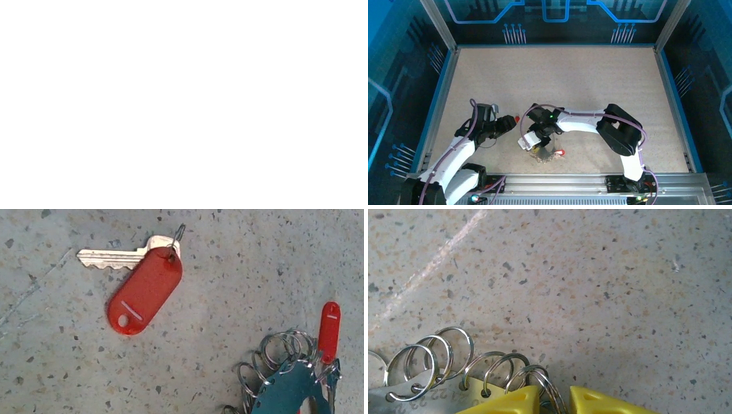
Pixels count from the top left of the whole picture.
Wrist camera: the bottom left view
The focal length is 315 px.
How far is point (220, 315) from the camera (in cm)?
18.3
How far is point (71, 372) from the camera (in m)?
0.136
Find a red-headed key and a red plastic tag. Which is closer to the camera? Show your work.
Red-headed key: at (328, 332), depth ≈ 24.6 cm
Red plastic tag: at (145, 293), depth ≈ 15.0 cm
Comparison: 15.0 < 24.6
Answer: red plastic tag
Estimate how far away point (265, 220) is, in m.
0.198
